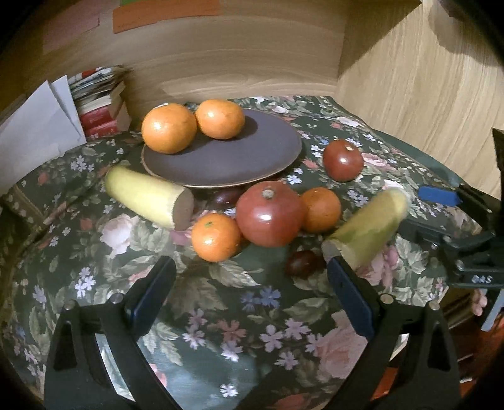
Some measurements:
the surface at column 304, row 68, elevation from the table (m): 0.085
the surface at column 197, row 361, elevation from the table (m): 0.000
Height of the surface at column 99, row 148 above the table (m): 0.017
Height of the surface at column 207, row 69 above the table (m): 0.074
